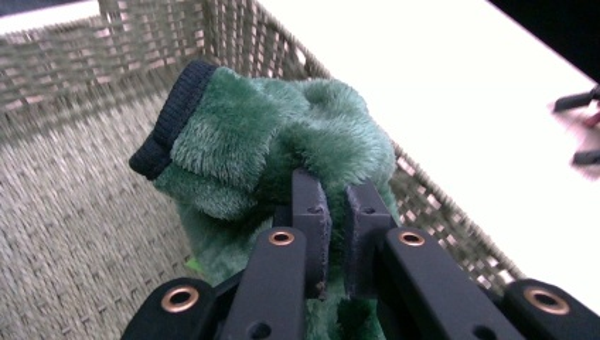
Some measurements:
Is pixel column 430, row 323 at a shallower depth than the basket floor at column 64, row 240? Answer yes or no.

yes

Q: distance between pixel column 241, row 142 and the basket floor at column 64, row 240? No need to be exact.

about 20 cm

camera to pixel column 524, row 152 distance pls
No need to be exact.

about 39 cm

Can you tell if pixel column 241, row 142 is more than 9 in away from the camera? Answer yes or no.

no

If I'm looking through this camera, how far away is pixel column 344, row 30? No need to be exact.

about 43 cm

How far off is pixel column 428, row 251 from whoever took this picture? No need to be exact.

about 7 cm

